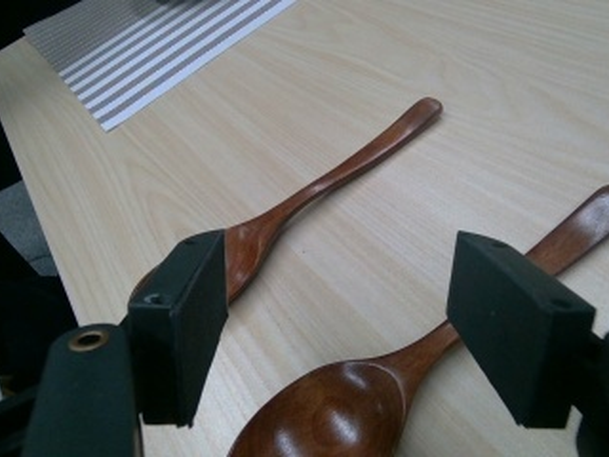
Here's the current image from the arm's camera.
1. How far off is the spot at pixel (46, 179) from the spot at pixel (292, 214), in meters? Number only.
0.205
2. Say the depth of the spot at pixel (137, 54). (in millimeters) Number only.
374
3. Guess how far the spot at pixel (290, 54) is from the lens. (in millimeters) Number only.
301
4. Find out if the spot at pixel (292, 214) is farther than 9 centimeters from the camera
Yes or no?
Yes.
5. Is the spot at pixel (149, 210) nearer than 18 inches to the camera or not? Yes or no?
Yes.
